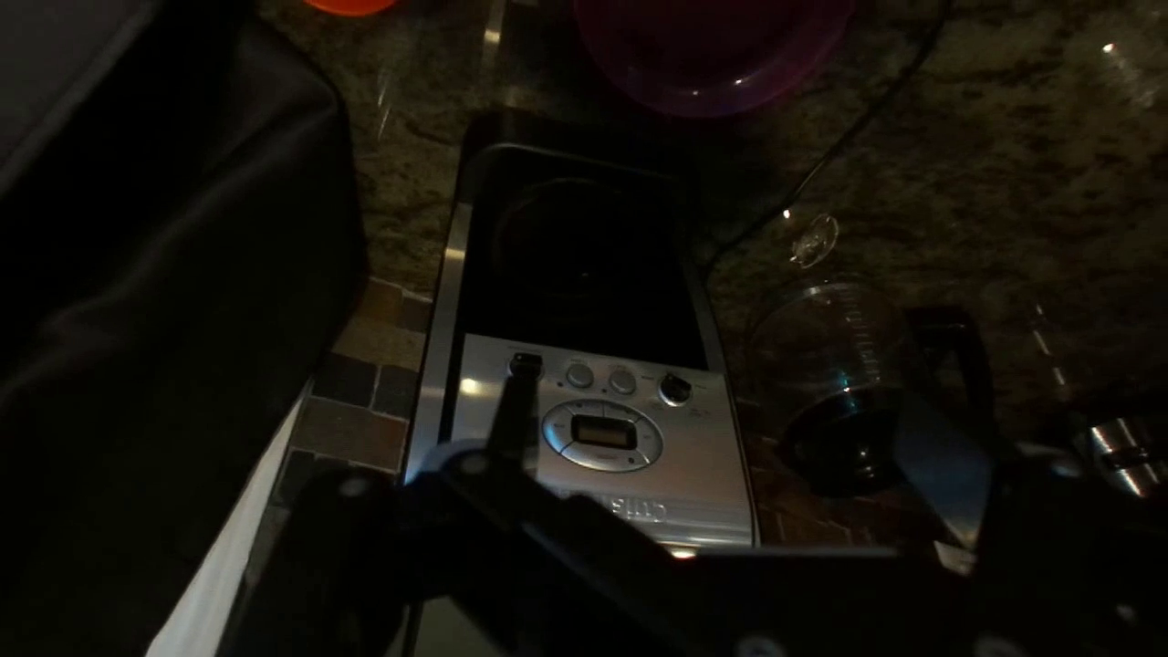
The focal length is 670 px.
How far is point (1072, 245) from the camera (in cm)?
65.0
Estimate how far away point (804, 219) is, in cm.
61.5
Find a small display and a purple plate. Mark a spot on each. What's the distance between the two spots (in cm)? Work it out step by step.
Small display: at (603, 432), depth ≈ 34.6 cm
Purple plate: at (716, 64), depth ≈ 49.3 cm
Offset in the image plane ≈ 26.3 cm
Depth offset = 49.3 - 34.6 = 14.7 cm
Straight-line distance = √(offset in the image plane² + depth offset²) = √(26.3² + 14.7²) = 30.1 cm
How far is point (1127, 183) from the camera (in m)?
0.595
